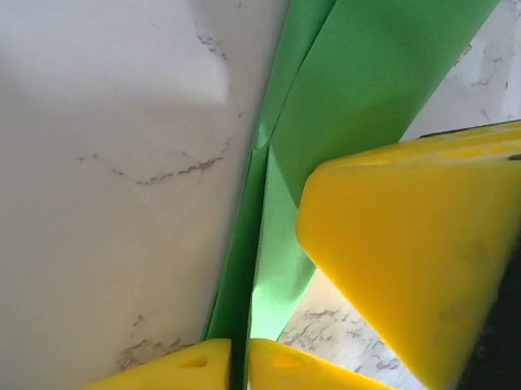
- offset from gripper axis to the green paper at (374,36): right 3.0 cm / up 6.3 cm
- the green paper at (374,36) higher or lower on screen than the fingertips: higher
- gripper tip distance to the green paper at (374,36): 7.9 cm
